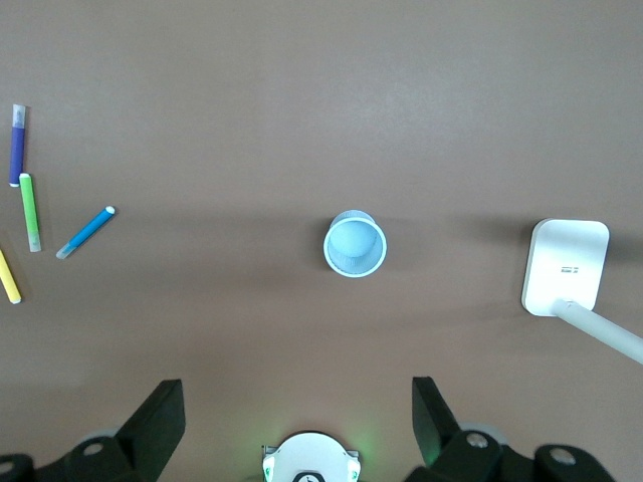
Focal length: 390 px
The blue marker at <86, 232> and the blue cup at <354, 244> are 0.452 metres apart.
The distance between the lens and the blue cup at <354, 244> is 0.644 metres.
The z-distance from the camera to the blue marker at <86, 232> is 0.654 metres.
